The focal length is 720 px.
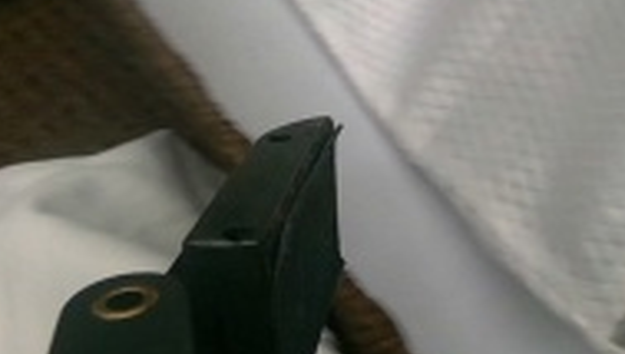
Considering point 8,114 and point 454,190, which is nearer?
point 454,190

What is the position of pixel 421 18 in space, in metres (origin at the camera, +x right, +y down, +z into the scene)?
(0.048, -0.070, 0.309)

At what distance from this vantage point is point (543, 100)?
28.0cm

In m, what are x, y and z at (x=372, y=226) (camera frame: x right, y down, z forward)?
(0.024, 0.019, 0.278)

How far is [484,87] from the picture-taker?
288 mm

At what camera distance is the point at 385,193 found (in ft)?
0.925

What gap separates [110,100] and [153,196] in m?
0.069

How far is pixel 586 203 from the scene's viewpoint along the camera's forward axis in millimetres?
259

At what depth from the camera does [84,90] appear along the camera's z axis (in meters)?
0.329

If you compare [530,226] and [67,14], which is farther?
[67,14]

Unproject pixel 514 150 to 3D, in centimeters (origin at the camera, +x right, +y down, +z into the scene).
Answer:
(8.0, -1.0, 27.6)

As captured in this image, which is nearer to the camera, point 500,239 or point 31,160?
point 500,239

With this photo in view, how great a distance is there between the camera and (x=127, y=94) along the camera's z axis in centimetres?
32.5

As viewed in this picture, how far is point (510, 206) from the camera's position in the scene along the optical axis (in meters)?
0.268

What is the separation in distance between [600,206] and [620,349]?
5.3 cm

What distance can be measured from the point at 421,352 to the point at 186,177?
0.110 meters

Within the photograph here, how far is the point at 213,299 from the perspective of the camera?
70 millimetres

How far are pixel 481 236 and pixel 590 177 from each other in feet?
0.157

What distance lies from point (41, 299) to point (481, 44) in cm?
18.9

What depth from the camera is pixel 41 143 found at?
12.72 inches
